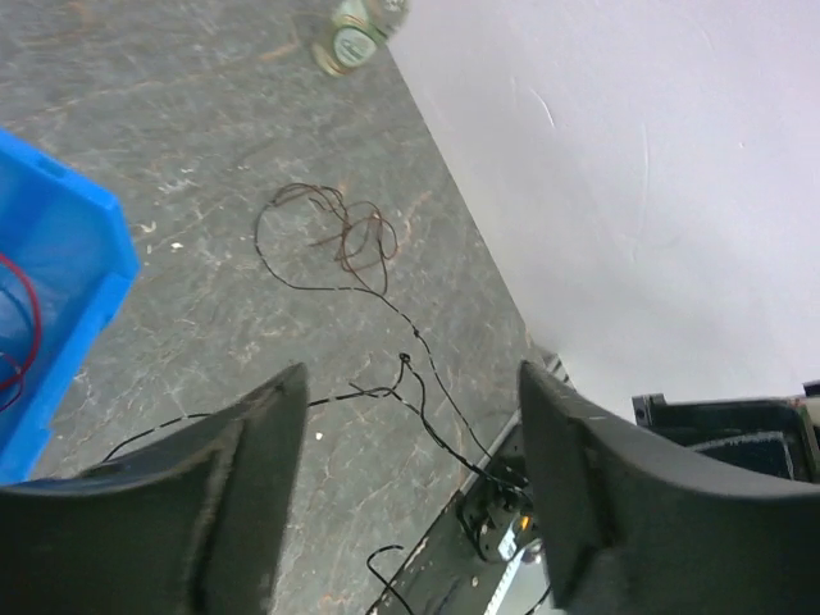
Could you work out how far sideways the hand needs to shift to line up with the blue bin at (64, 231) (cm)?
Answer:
left 19.7 centimetres
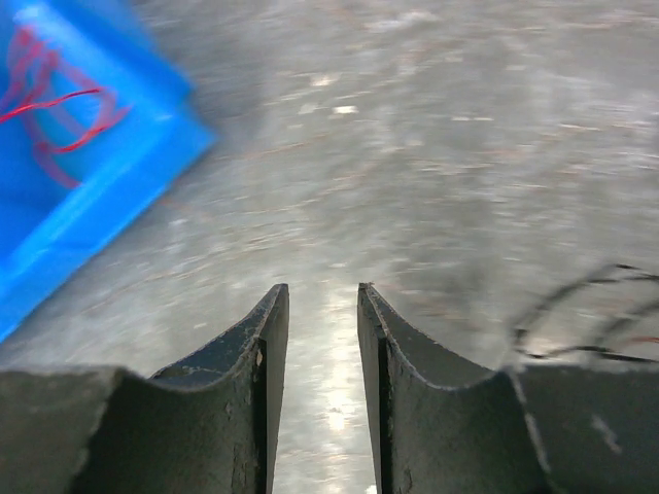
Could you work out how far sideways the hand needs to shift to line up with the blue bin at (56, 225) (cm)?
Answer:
left 15.0 centimetres
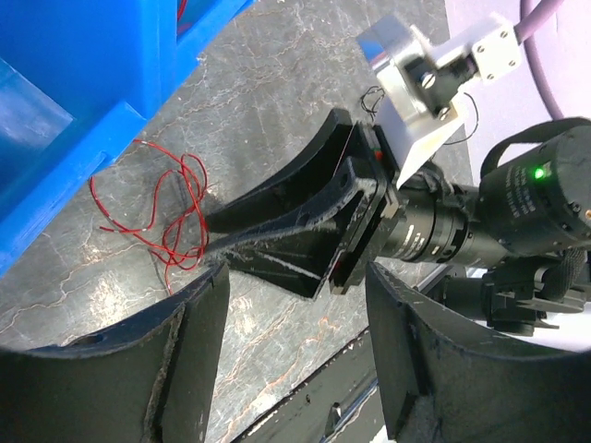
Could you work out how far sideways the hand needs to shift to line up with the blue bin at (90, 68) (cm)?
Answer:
left 9.2 centimetres
